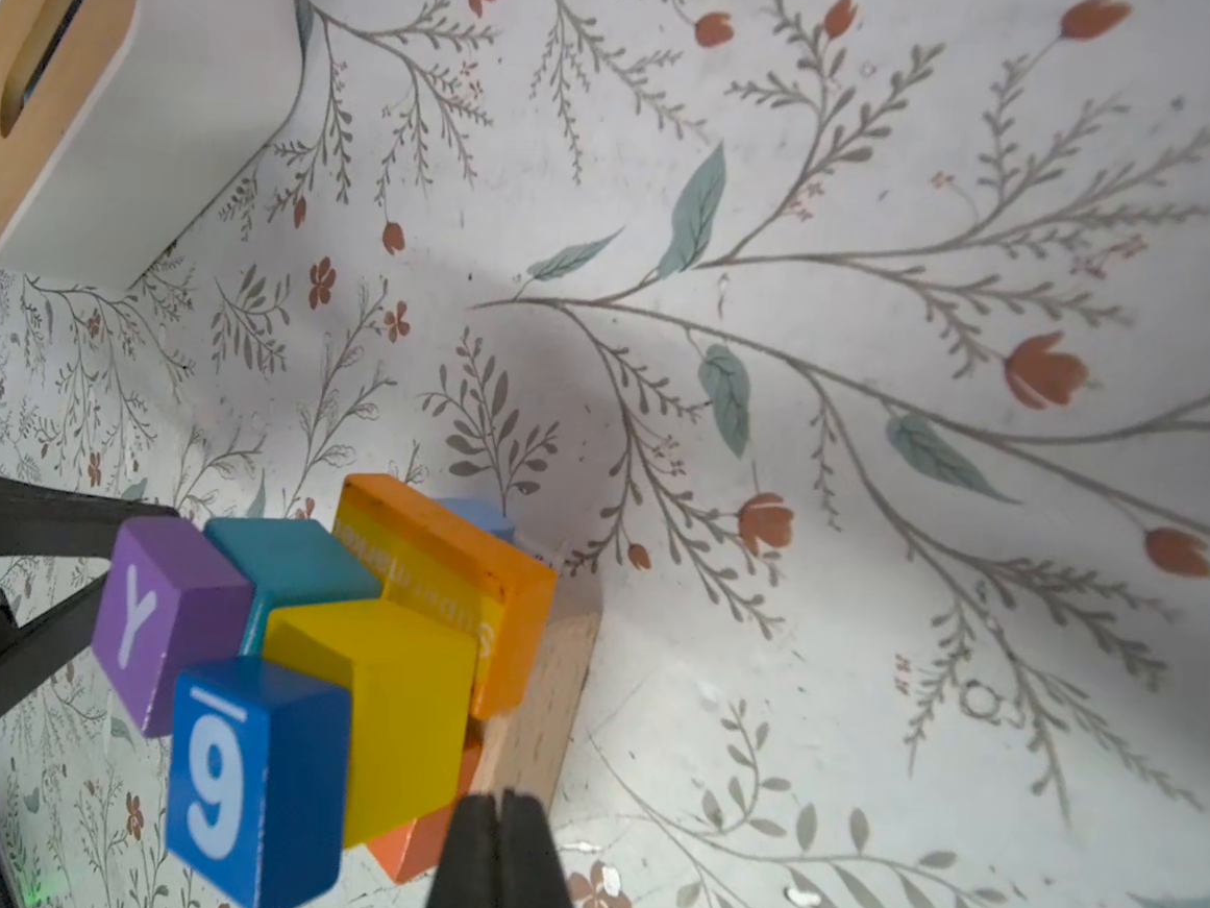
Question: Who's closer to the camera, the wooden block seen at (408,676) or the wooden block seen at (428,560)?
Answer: wooden block seen at (408,676)

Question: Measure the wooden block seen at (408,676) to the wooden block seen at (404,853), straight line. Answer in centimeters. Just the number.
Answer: 4.7

